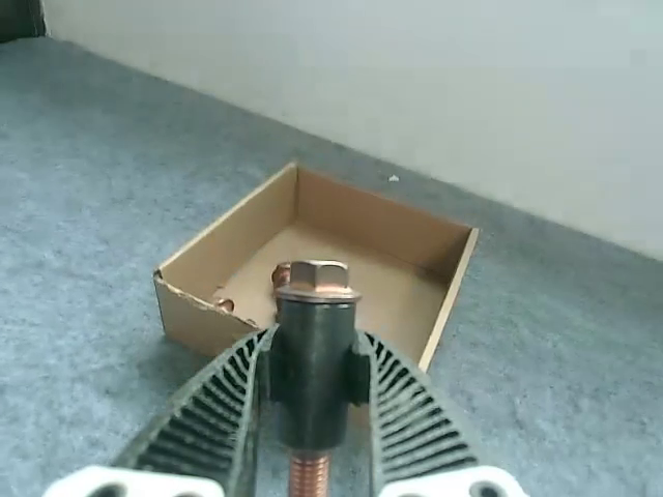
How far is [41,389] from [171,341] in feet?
0.226

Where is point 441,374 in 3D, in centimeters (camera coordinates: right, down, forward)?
(6.2, 7.9, 29.3)

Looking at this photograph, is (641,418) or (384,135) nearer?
(641,418)

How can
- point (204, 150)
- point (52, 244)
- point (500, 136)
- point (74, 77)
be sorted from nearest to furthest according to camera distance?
point (52, 244), point (500, 136), point (204, 150), point (74, 77)

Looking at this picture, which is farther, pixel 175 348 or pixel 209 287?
pixel 209 287

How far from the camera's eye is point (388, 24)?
1.439 ft

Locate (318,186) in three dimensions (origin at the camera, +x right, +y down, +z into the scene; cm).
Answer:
(-2.0, -4.9, 36.9)

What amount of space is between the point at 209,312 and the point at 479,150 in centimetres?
32.1

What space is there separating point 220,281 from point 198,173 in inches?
6.36

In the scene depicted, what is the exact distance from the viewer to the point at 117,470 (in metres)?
0.072

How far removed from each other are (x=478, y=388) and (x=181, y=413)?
236mm

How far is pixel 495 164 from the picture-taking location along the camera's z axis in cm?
45.7

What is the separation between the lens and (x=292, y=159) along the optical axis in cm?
48.7

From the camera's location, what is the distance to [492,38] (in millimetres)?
404

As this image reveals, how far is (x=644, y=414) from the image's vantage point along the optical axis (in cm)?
29.0

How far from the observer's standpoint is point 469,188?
0.482 m

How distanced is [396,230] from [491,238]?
110 millimetres

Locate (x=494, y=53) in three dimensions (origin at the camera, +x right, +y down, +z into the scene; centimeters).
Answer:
(13.2, -17.1, 40.9)

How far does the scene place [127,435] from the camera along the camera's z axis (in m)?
0.236

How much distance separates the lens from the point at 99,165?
0.429 meters

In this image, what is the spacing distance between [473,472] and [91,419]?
9.00 inches

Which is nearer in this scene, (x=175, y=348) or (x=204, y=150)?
(x=175, y=348)

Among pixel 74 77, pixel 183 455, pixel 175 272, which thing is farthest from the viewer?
pixel 74 77
